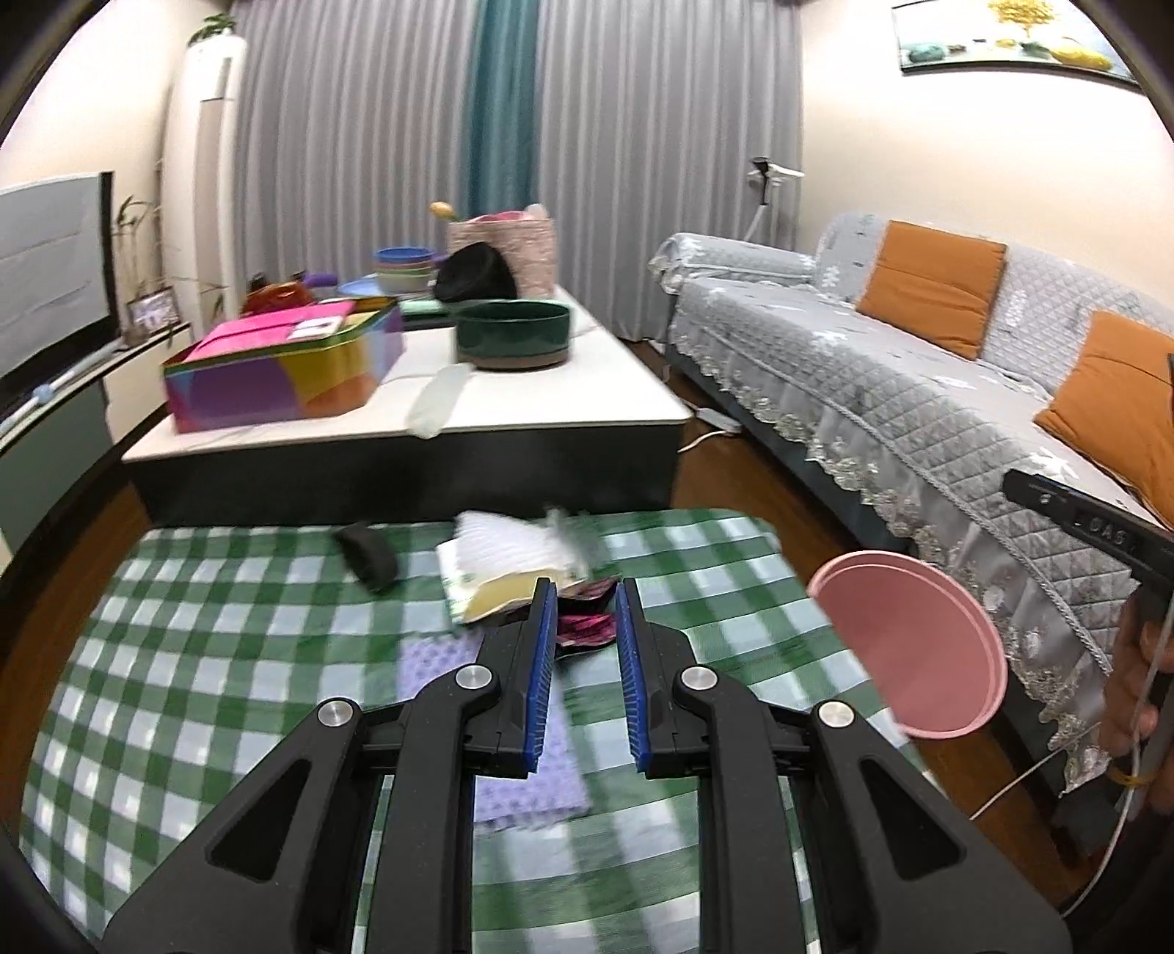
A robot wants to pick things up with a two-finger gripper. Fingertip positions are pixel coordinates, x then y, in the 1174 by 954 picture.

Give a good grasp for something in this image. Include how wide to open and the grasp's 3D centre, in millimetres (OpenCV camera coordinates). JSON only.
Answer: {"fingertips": [[342, 574], [401, 550]], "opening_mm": 56, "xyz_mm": [-177, 69, 338]}

